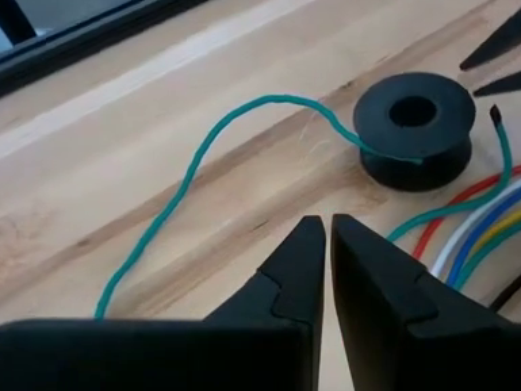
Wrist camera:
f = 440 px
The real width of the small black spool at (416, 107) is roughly fifty-nine millimetres.
